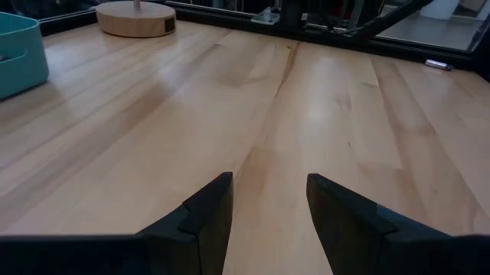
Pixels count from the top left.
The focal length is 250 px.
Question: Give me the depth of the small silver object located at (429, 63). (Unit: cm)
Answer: 46.1

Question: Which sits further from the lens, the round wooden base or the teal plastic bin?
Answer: round wooden base

